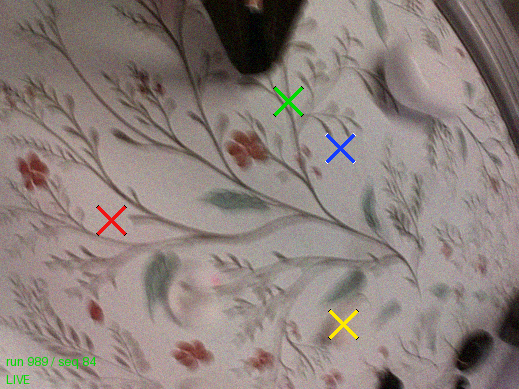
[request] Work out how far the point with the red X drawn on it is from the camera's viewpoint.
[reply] 95 mm.
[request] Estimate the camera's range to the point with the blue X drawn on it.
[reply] 125 mm.
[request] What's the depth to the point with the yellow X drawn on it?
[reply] 130 mm.
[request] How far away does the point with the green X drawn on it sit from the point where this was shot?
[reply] 114 mm.
